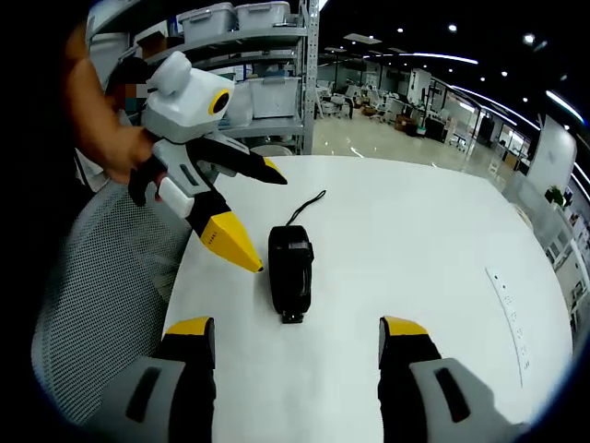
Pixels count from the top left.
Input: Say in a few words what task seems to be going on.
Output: Gripping an item on a table
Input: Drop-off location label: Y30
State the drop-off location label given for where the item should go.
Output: Y30
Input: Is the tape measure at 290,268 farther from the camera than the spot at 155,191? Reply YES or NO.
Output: NO
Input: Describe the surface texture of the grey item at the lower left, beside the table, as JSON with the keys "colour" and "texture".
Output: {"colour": "grey", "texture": "mesh"}
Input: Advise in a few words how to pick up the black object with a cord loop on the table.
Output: Grip its body by the sides
